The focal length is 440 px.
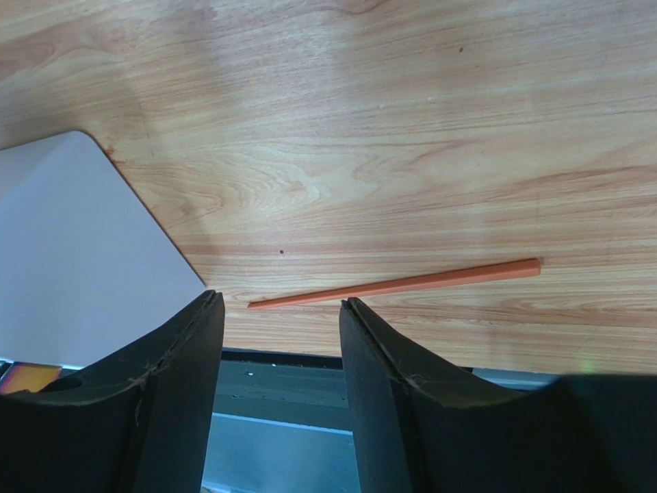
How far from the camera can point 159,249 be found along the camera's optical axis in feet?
0.888

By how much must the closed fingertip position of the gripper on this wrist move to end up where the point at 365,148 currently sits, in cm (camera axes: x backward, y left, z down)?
(-5.3, -3.3, -6.1)

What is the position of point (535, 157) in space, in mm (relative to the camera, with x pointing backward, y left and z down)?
(-190, -84, -36)

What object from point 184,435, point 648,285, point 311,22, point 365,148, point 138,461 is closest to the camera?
point 138,461

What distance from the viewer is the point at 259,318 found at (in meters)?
0.334

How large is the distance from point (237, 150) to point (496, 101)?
117 mm

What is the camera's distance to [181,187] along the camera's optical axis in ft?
0.803

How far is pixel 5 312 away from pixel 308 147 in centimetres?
15.3

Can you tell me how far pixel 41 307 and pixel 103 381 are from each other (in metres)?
0.156

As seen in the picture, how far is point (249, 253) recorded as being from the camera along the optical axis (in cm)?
27.7

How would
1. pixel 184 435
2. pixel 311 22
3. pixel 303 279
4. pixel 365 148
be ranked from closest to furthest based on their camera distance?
pixel 184 435 < pixel 311 22 < pixel 365 148 < pixel 303 279

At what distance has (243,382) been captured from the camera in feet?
1.396

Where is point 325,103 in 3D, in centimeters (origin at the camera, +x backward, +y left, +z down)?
(-18.9, 0.2, -6.1)

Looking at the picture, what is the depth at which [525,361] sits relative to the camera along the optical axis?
0.302m

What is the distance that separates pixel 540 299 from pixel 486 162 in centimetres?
10.0

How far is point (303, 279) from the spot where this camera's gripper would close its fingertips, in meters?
0.137

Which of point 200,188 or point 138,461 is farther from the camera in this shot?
point 200,188

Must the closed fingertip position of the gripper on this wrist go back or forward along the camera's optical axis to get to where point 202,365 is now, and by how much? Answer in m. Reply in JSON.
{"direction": "back", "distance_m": 0.040}

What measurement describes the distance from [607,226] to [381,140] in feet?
0.355

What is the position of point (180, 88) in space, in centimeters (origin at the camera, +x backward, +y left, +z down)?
(-19.6, 6.8, -7.2)

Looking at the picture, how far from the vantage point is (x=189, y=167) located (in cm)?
23.2

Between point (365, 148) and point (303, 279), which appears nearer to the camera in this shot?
point (365, 148)

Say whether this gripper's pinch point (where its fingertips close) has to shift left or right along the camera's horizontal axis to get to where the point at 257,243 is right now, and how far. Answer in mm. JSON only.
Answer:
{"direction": "left", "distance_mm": 27}

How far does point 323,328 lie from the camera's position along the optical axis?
32.4 cm

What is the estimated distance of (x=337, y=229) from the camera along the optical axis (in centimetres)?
24.5

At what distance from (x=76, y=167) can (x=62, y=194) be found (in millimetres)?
18

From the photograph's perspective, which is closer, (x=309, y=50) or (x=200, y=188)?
(x=309, y=50)
